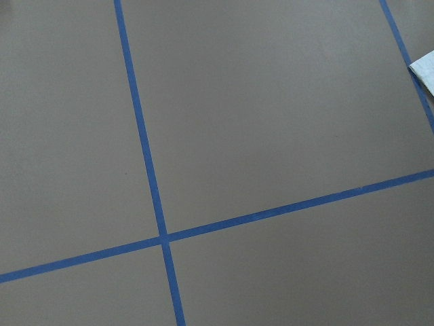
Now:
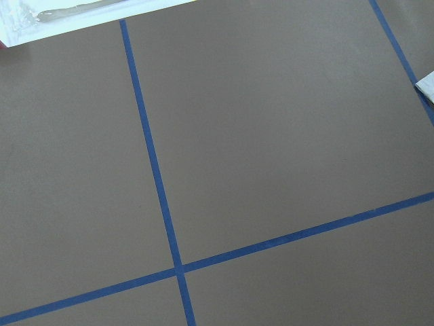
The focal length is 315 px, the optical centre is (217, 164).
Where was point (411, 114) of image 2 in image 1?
[403, 95]
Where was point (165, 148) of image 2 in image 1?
[154, 115]
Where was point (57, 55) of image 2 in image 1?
[42, 11]
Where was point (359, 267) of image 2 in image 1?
[343, 243]
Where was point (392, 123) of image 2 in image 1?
[384, 103]
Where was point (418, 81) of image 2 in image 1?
[412, 63]
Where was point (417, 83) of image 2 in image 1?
[411, 65]
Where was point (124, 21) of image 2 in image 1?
out of view
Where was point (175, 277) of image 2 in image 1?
[159, 246]
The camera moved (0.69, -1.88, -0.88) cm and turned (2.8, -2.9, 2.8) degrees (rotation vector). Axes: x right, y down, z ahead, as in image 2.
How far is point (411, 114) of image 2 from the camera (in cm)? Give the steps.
Same point in image 1: (403, 95)
Lens distortion: small
With the camera's turn undone = (403, 95) rotated by (-2.8, 2.9, -2.8) degrees = (420, 100)
Shift in y = 100 − 114 = -14 px
Pixels from centre = 100 − 164 = -64 px
Depth = (focal length × move down − pixels from centre × move ahead) / shift = (315 × (-1.88) − (-64) × (-0.88)) / (-14) = (-592.2 − 56.32) / (-14) = -648.52 / (-14) = 46.3 cm
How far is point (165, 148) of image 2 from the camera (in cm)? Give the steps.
Same point in image 1: (154, 115)
Lens distortion: small
With the camera's turn undone = (154, 115) rotated by (-2.8, 2.9, -2.8) degrees = (169, 134)
Shift in y = 134 − 148 = -14 px
Pixels from centre = 134 − 164 = -30 px
Depth = (focal length × move down − pixels from centre × move ahead) / shift = (315 × (-1.88) − (-30) × (-0.88)) / (-14) = (-592.2 − 26.4) / (-14) = -618.6 / (-14) = 44.2 cm
